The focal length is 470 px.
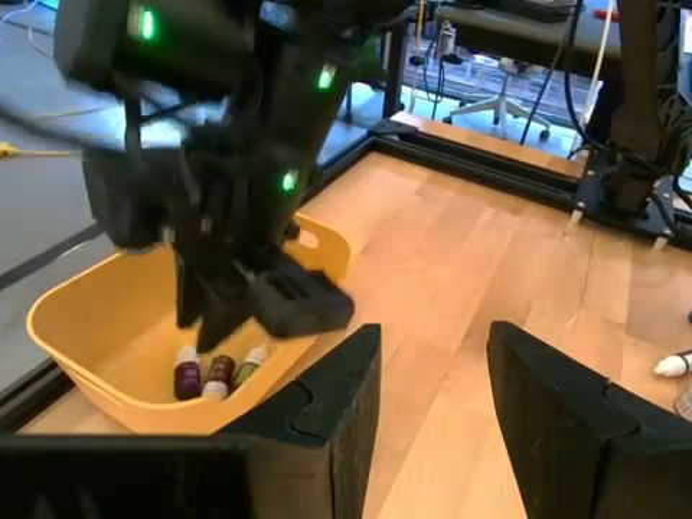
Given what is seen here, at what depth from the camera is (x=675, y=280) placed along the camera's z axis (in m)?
0.497

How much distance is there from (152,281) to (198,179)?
0.190 m

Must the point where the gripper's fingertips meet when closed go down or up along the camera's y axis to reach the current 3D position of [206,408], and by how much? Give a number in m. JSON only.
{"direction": "down", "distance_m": 0.069}

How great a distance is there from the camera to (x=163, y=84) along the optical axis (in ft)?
0.677

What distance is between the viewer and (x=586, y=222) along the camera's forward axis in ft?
1.911

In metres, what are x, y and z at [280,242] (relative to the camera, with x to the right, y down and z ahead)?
(-0.037, -0.010, 0.276)

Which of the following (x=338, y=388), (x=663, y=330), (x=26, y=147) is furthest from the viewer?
(x=26, y=147)

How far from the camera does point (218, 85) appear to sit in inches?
8.54

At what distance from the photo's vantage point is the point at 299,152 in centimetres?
25.2

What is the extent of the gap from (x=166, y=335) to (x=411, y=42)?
7.230 feet

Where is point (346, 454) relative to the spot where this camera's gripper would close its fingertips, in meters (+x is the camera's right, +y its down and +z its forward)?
(-0.022, 0.008, -0.042)

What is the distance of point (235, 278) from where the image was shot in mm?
264

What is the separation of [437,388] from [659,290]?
303 mm

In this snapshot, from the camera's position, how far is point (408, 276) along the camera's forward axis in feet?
1.577

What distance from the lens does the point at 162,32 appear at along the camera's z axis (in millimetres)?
192

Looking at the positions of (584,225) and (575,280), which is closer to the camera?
(575,280)

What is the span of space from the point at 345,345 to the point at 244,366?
0.983ft

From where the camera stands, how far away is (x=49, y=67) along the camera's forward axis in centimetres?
331.3

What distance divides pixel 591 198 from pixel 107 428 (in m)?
0.582

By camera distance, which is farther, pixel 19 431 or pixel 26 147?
pixel 26 147

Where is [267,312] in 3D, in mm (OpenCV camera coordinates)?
(-38, 26, 234)

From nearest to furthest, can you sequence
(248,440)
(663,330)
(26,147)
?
(248,440) → (663,330) → (26,147)

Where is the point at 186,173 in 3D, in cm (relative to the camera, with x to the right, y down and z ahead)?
(-7.5, -4.1, 23.1)

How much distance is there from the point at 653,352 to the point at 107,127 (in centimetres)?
287.7

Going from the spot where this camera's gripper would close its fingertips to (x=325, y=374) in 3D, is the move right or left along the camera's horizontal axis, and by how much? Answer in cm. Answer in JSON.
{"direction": "left", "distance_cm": 2.5}

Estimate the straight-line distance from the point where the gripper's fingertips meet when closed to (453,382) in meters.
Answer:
0.288
